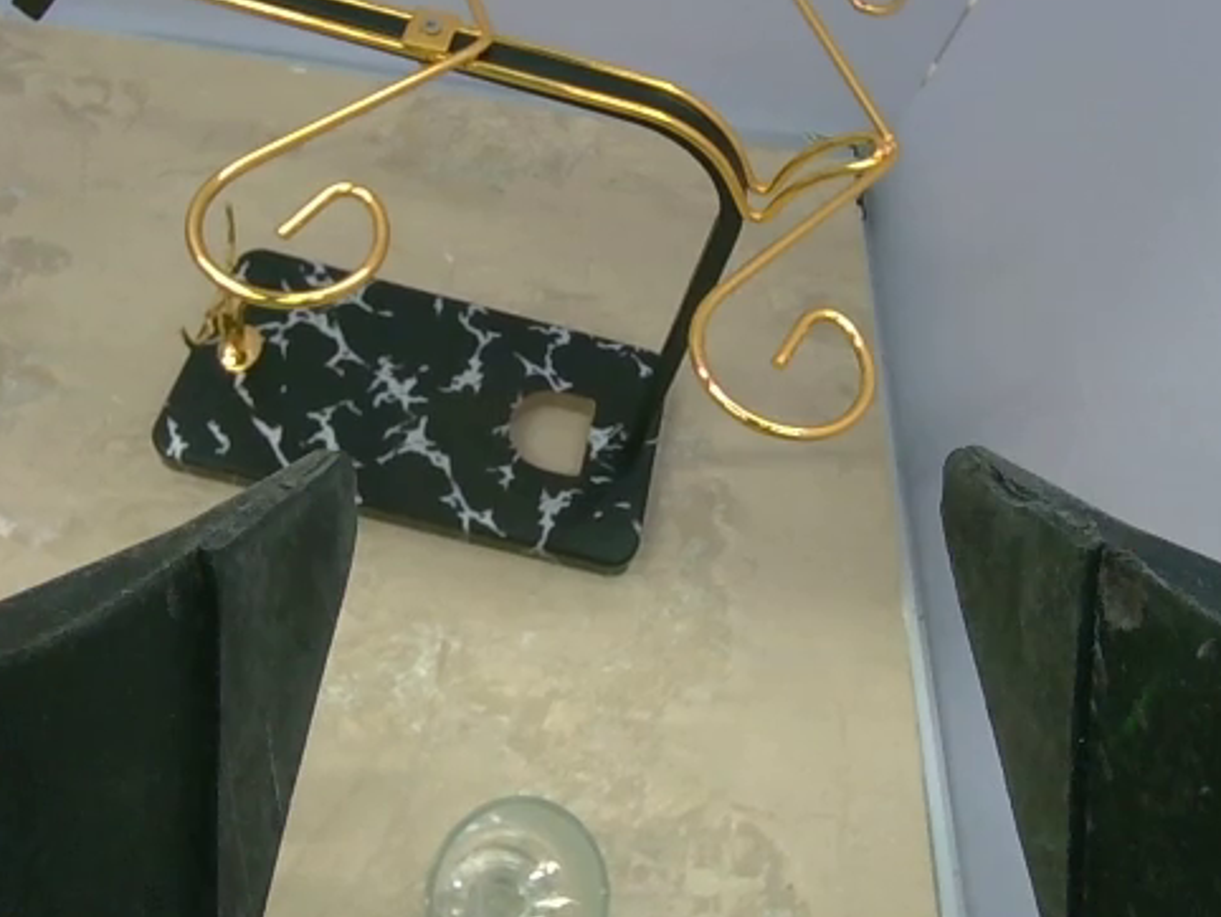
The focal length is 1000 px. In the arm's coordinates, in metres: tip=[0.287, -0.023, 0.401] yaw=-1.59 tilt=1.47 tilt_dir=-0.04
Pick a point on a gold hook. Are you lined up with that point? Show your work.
Gold hook: at (431, 34)
Where the gripper would land if lowered vertically: (478, 824)
Offset right in the image ≈ -0.051 m
Offset up in the image ≈ 0.204 m
Image right, in the arm's axes = (cos(yaw), sin(yaw)) = (cos(-1.59), sin(-1.59)) = (-0.019, -1.000)
Image up, in the arm's axes = (-sin(yaw), cos(yaw)) = (1.000, -0.019)
Move = offset right × image right + offset up × image up = -0.051 × (-0.019, -1.000) + 0.204 × (1.000, -0.019) = (0.205, 0.047) m
Goal = tip + move = (0.287, -0.023) + (0.205, 0.047) = (0.492, 0.024) m
Length of the move = √(0.205² + 0.047²) = 0.210 m
Lined up (within 0.02 m)? 0.210 ≥ 0.02, so no
